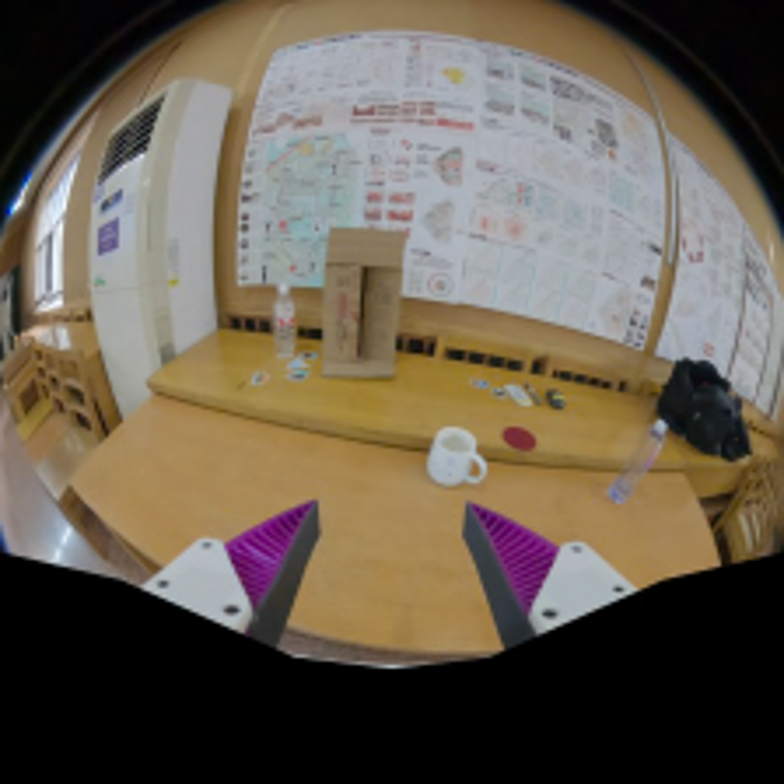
To reach the tall cardboard box @ (362, 274), which vertical direction in the picture must the white cup @ (453, 456) travel? Answer: Up.
Which 3D move takes the white cup @ (453, 456) to the white air conditioner @ (166, 299), stated as camera left/right, up/down and forward/back distances? Use cm. Round it. Answer: Left: 84 cm, up: 42 cm, forward: 19 cm.
Pretend the robot grabs the white air conditioner @ (166, 299) and brings it to the tall cardboard box @ (362, 274). Does the gripper carry it left or right in the frame? Answer: Right.
Fingers open to 20 cm. Is the white cup @ (453, 456) narrow enough for them? Answer: Yes.
From the camera's viewpoint, does the tall cardboard box @ (362, 274) sit closer or farther than the white cup @ (453, 456)? Answer: Farther.
